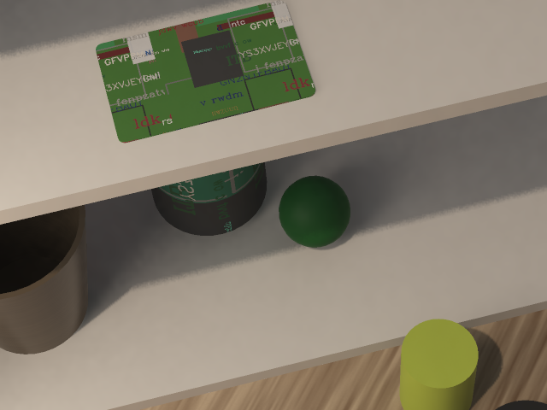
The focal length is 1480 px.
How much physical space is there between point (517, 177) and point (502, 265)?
2.31 inches

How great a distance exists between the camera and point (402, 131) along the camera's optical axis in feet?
2.843

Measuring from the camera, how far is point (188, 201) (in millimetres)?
800

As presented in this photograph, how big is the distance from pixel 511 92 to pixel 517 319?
22.0cm

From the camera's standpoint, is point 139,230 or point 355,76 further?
point 139,230

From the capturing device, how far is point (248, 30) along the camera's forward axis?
2.117 ft

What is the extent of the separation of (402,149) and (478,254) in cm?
8.1

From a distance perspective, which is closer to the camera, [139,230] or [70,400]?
[70,400]

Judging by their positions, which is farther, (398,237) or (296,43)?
(398,237)

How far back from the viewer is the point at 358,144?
864 mm

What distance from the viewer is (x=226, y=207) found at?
80.9 centimetres

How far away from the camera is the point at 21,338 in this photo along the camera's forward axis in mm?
779

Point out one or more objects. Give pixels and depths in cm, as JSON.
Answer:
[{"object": "card", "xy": [203, 71], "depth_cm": 63.5}]

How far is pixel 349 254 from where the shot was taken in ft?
2.710

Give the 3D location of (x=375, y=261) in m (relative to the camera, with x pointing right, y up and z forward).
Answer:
(0.057, -0.032, 0.822)

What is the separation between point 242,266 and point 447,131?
0.148m

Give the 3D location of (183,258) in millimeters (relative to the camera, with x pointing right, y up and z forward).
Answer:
(-51, -30, 831)

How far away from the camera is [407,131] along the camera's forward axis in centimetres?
86.6
